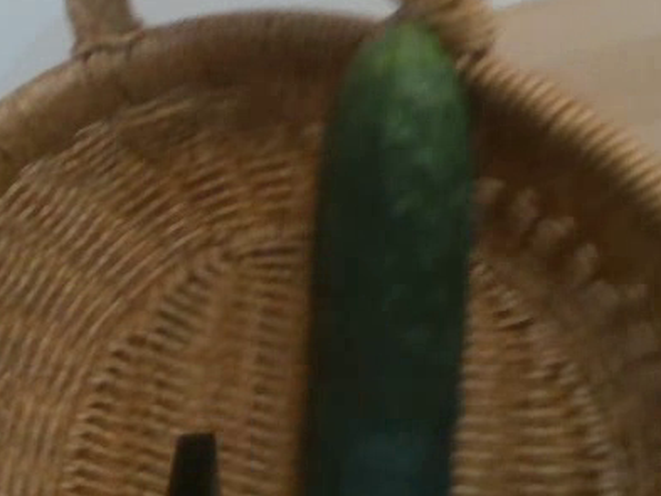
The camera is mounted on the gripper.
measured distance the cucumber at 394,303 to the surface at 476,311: 7.4 cm
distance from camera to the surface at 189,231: 32.3 cm
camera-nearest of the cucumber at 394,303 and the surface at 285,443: the cucumber at 394,303
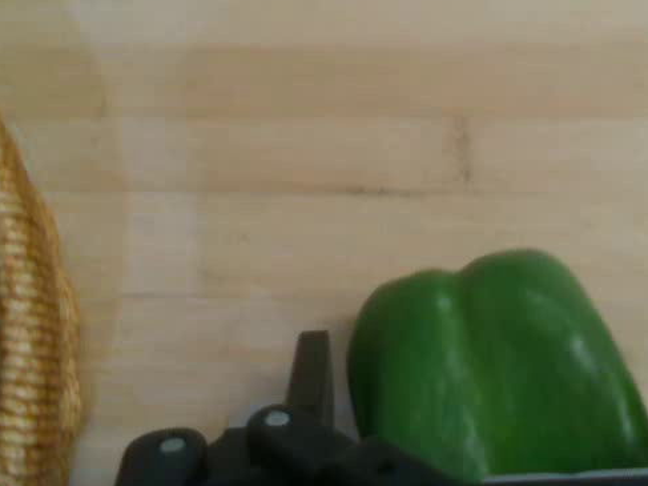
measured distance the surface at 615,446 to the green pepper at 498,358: 2.9 cm
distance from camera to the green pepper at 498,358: 17.1 cm
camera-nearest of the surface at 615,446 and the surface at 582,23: the surface at 615,446
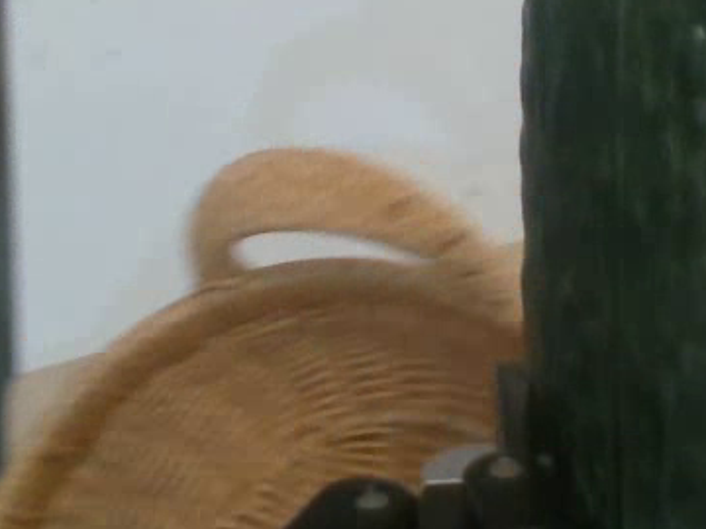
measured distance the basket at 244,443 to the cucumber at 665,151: 32.6 cm
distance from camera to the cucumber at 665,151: 13.7 cm
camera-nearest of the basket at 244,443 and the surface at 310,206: the surface at 310,206
